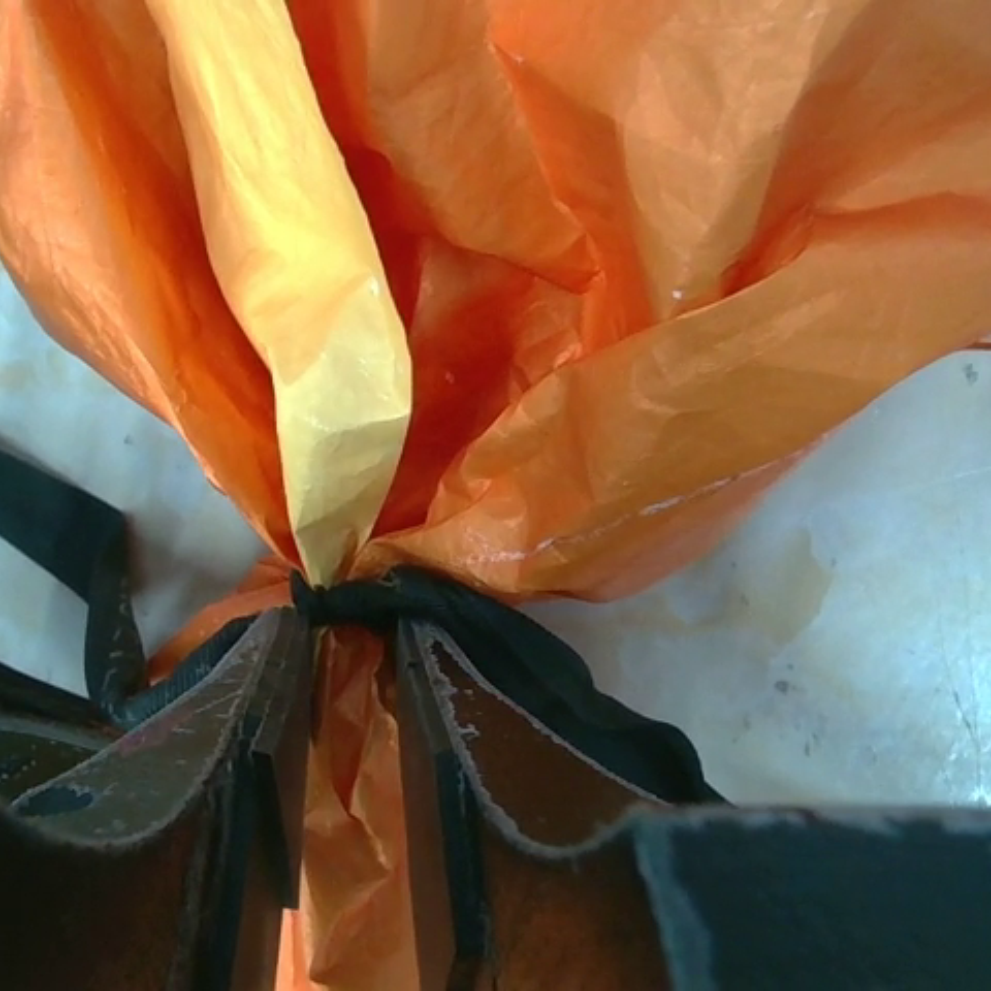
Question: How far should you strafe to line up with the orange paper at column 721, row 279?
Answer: Right 4.5 centimetres.

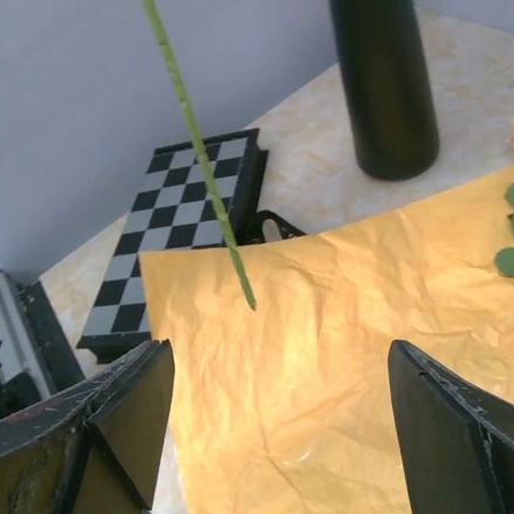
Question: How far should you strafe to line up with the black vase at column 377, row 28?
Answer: Right 8.3 centimetres.

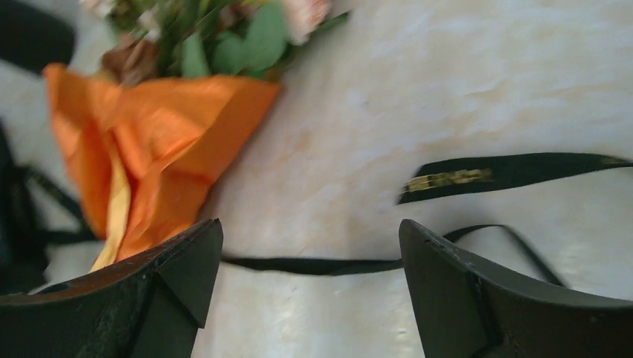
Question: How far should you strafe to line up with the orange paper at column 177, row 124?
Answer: Left 8.9 centimetres.

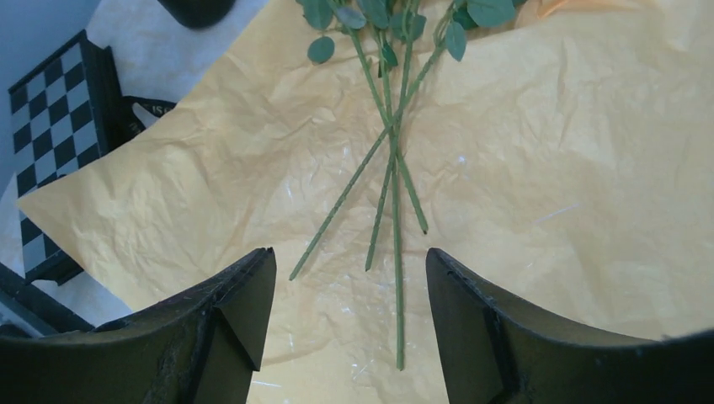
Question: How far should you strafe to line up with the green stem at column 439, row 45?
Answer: Right 8.1 centimetres.

